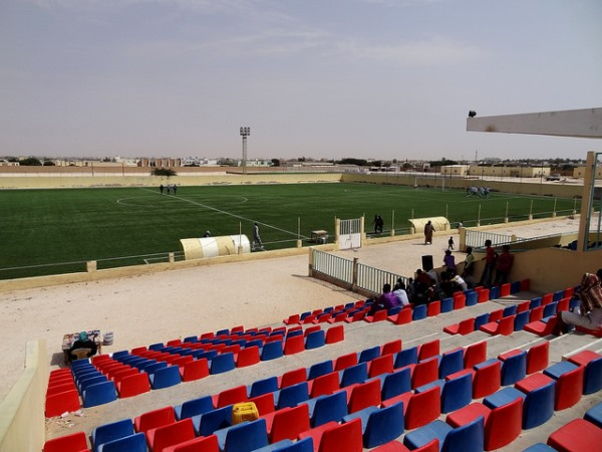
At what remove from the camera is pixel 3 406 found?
170 inches

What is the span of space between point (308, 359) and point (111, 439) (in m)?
4.34

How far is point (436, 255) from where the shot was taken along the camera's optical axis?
78.6 ft

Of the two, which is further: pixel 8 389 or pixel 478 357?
pixel 8 389

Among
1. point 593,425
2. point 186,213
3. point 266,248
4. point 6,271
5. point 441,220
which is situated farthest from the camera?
point 186,213

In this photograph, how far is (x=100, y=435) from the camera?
16.7 ft

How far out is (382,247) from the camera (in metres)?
26.2

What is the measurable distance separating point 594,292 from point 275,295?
38.2ft

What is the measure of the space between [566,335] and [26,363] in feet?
29.3

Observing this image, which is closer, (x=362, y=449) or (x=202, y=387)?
(x=362, y=449)

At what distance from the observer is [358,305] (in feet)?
47.3

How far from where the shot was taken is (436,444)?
3.67 m

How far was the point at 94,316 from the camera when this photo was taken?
1496 cm

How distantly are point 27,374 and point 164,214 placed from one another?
112 ft

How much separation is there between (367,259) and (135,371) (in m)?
16.4

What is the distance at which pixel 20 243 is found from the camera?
26359mm

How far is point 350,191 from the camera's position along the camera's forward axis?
217 ft

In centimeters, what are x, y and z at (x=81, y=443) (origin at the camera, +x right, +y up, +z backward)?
(-247, -245, -489)

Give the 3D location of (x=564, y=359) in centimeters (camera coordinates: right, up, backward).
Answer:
(378, -191, -623)

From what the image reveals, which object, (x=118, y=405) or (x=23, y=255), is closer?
(x=118, y=405)

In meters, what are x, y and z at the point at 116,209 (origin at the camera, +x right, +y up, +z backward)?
(-17.69, 1.59, -41.72)

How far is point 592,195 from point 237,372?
11.1 metres

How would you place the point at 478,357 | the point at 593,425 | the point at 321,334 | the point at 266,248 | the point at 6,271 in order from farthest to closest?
the point at 266,248 → the point at 6,271 → the point at 321,334 → the point at 478,357 → the point at 593,425
